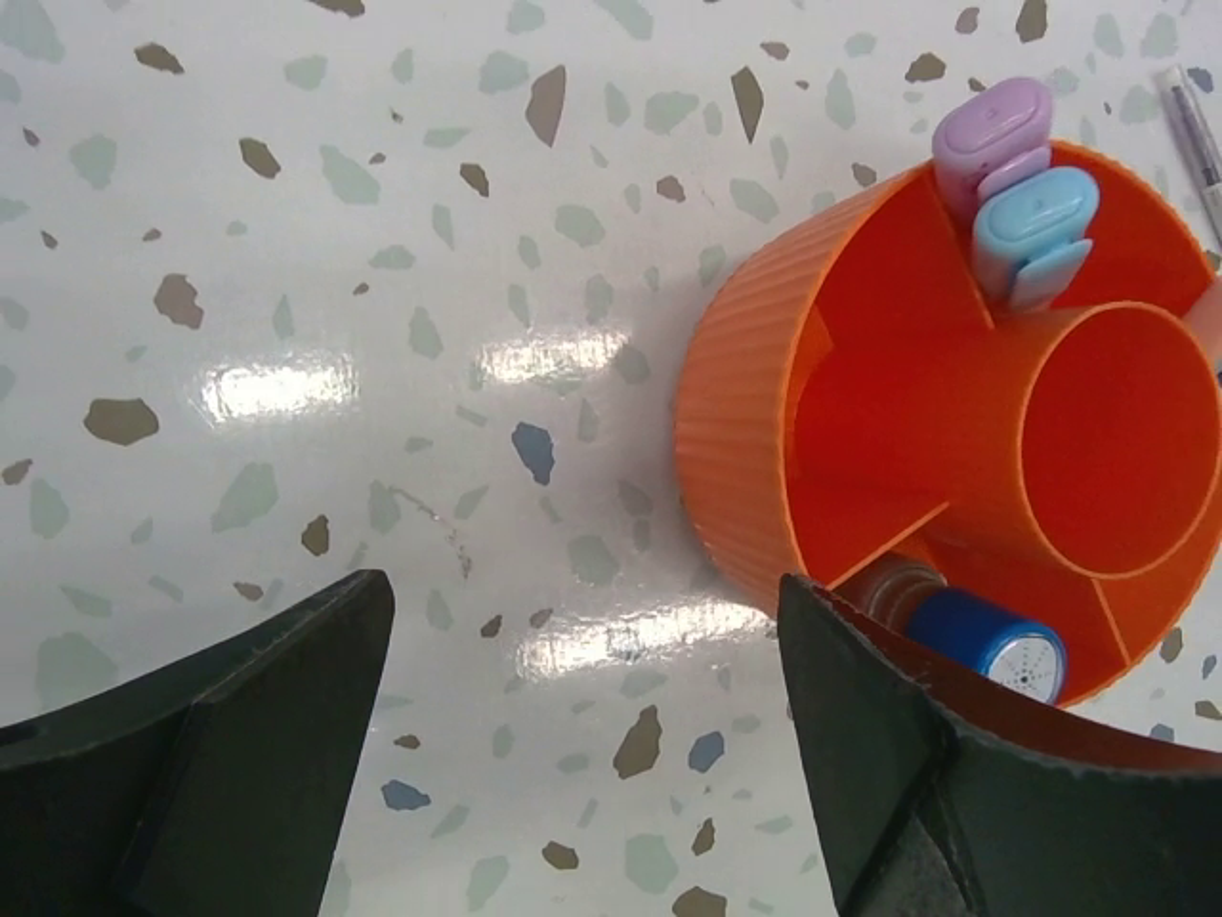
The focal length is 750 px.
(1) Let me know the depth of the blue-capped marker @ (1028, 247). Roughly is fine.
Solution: I'd estimate 15cm.
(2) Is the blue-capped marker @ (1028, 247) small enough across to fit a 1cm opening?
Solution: Nope.
